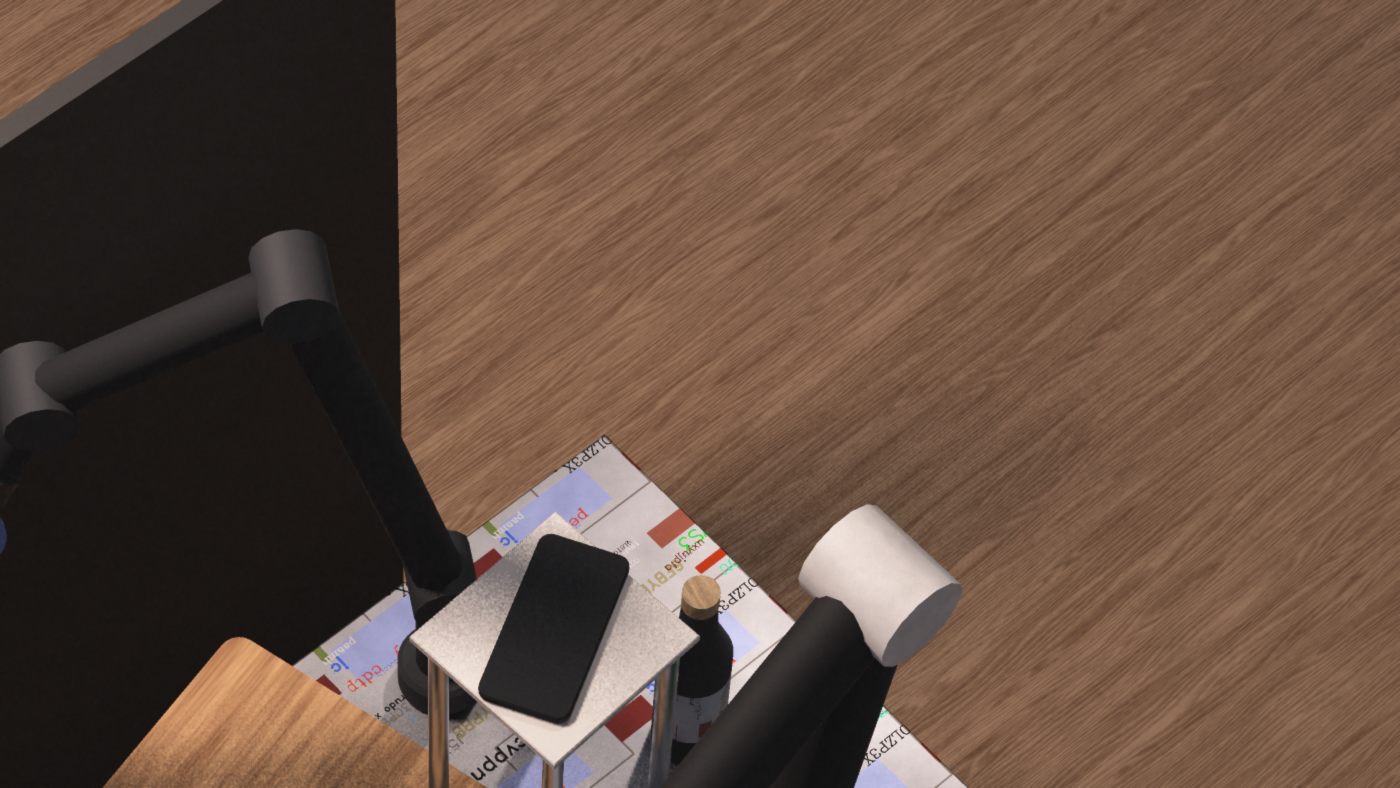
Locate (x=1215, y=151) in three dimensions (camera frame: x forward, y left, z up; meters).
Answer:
(4.922, -0.559, 0.263)

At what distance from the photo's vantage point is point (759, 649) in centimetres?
372.8

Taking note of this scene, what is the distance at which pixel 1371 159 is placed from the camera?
4926 millimetres

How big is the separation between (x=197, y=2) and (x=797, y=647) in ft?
2.734

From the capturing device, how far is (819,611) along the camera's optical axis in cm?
296.2

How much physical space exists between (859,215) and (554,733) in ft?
5.187

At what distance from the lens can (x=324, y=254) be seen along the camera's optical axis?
3172mm

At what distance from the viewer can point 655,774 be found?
11.764 ft

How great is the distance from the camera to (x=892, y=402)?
472.9 cm

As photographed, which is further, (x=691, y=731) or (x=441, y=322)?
(x=441, y=322)

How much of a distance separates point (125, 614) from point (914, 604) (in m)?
1.329

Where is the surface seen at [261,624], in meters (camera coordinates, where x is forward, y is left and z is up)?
(4.306, 0.416, -0.219)

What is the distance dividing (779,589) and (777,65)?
25.95 inches

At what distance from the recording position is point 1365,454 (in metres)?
4.723

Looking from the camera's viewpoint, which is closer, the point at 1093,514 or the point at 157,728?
the point at 157,728

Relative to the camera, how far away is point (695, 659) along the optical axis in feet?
11.596

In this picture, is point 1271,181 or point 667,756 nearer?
point 667,756

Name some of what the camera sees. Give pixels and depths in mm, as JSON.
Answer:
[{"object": "phone", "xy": [554, 628], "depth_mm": 3400}]
